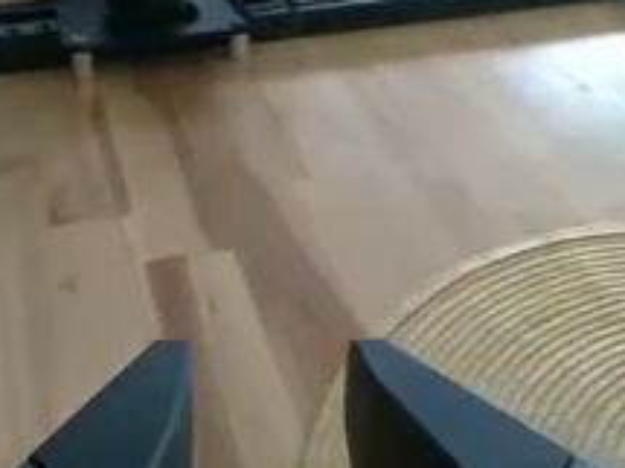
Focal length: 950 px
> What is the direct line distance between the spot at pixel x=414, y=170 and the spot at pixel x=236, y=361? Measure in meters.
approx. 0.178 meters
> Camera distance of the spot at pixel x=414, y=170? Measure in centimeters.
approx. 53.2 centimeters
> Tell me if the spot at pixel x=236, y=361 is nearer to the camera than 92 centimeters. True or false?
true
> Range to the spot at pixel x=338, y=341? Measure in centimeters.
approx. 42.0 centimeters
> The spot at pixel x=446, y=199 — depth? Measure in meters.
approx. 0.512 meters
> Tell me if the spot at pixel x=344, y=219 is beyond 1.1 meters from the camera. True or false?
false
